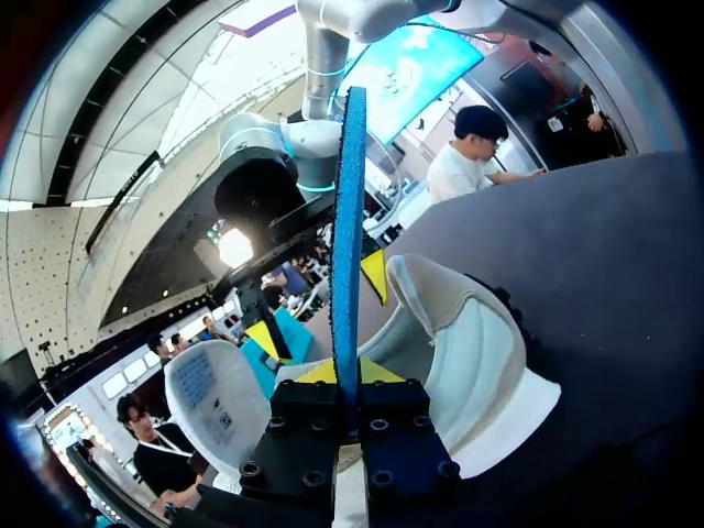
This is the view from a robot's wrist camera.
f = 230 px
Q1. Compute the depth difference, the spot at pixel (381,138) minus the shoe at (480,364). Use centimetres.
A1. Relative to the camera, the spot at pixel (381,138) is deeper than the shoe at (480,364) by 136.3 cm.

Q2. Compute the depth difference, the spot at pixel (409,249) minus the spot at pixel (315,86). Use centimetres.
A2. Relative to the camera, the spot at pixel (409,249) is deeper than the spot at pixel (315,86) by 19.5 cm.

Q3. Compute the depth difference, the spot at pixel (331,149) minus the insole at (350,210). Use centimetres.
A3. Relative to the camera, the spot at pixel (331,149) is deeper than the insole at (350,210) by 22.4 cm.

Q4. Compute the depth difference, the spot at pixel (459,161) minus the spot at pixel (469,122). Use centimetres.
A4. Relative to the camera, the spot at pixel (459,161) is deeper than the spot at pixel (469,122) by 12.9 cm.

